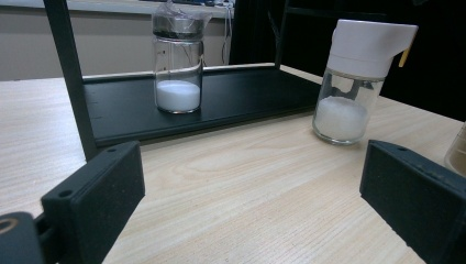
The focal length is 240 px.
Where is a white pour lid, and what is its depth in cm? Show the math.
Pixel: (367, 42)
Edge pixels: (369, 77), (373, 22)
Size in the image = √((373 − 369)² + (77 − 22)²) = 55 px
Physical size ≈ 4.9 cm
Depth = focal length × physical size ÷ size in the image = 240 × 4.9 ÷ 55 = 21.4 cm
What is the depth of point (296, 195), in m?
0.194
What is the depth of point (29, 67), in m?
1.251
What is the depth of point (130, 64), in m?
1.524
